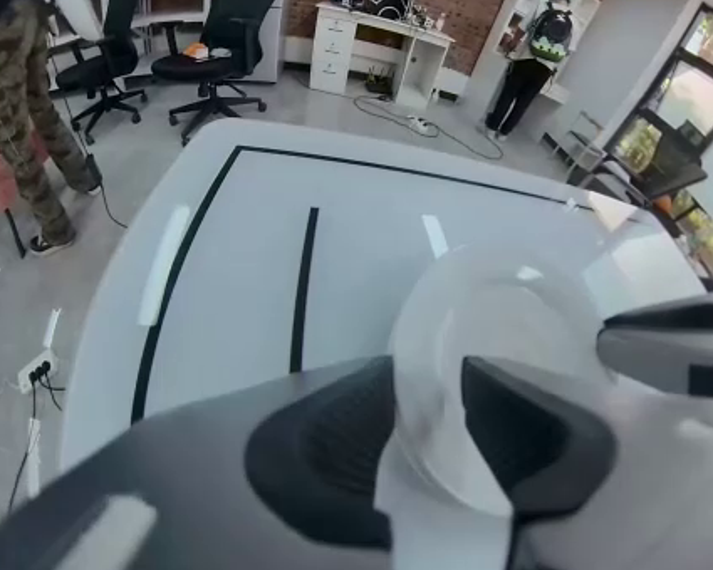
Say which is more distant from the camera: the point at x=634, y=287 or the plate at x=505, y=316.
A) the plate at x=505, y=316 B) the point at x=634, y=287
B) the point at x=634, y=287
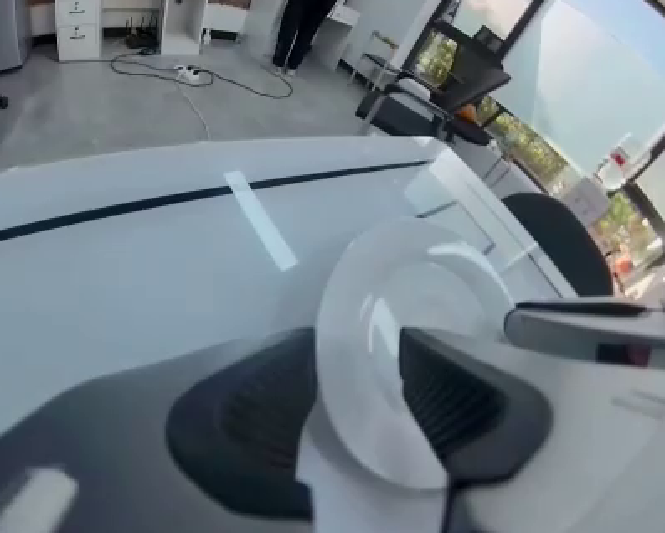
Say which is more distant from the camera: the point at x=282, y=310 or the point at x=186, y=24.
A) the point at x=282, y=310 B) the point at x=186, y=24
B) the point at x=186, y=24
